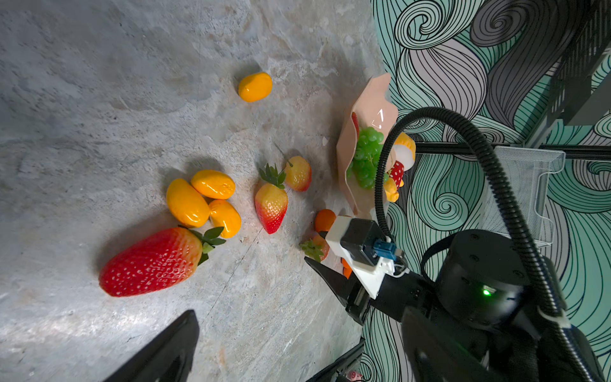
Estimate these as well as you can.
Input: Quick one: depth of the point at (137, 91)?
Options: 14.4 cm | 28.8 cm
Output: 14.4 cm
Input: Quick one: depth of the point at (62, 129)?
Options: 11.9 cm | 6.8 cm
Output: 11.9 cm
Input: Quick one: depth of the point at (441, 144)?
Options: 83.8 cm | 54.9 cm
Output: 83.8 cm
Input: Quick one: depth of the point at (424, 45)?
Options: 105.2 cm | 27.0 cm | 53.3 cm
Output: 53.3 cm
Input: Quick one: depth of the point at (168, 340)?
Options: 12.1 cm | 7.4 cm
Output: 7.4 cm
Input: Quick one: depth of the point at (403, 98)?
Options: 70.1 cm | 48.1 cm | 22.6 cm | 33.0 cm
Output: 70.1 cm
